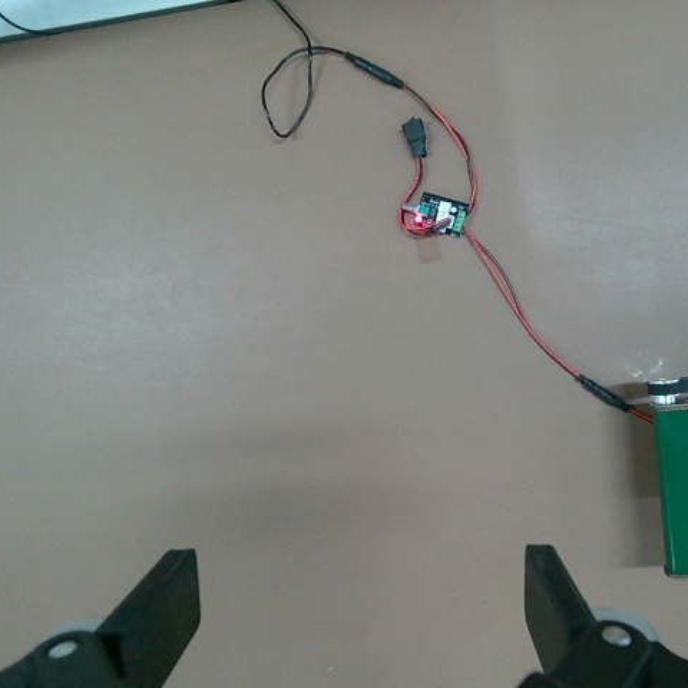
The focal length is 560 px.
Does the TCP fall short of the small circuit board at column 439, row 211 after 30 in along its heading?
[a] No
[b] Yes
[a]
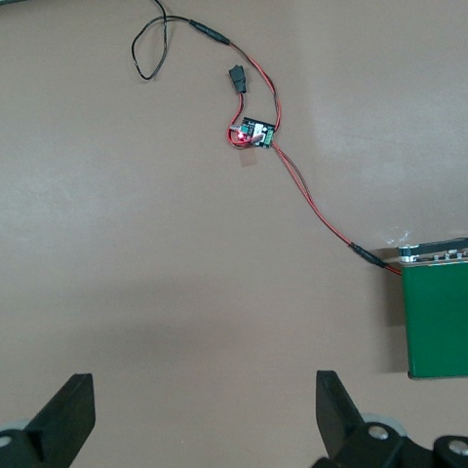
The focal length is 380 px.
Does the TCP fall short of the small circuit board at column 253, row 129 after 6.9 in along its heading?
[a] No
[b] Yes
[b]
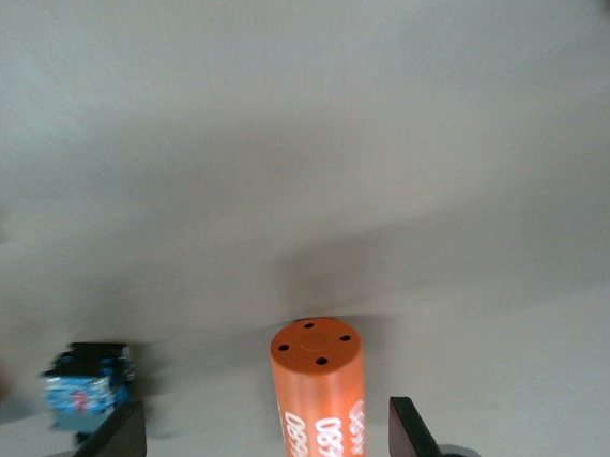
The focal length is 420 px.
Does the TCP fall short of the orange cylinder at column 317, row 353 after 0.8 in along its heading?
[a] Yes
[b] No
[a]
